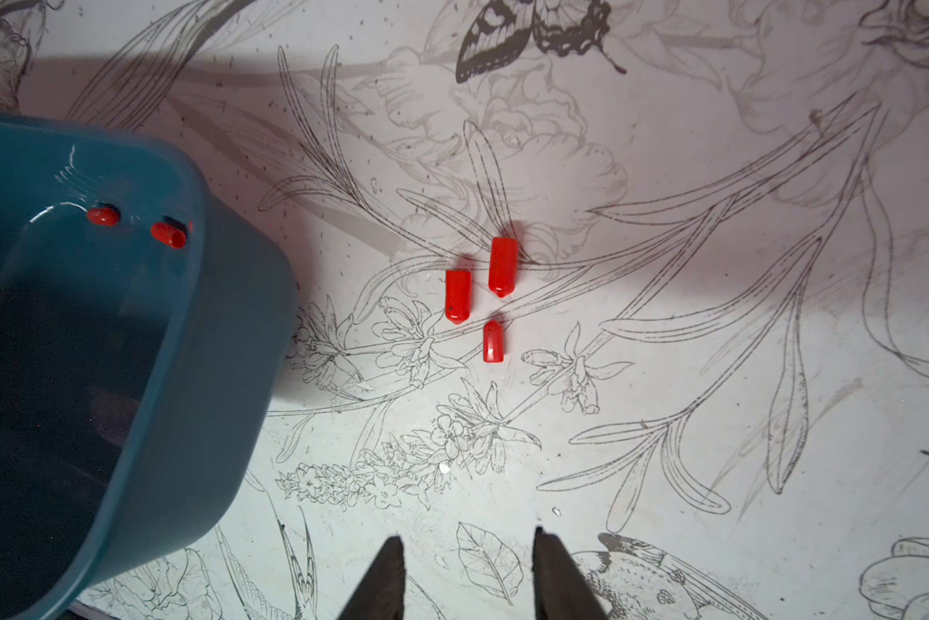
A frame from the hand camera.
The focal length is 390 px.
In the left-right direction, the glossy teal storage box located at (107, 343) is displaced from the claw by 224 mm left.
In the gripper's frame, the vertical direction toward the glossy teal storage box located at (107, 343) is down.
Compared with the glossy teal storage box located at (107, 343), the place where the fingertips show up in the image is lower.
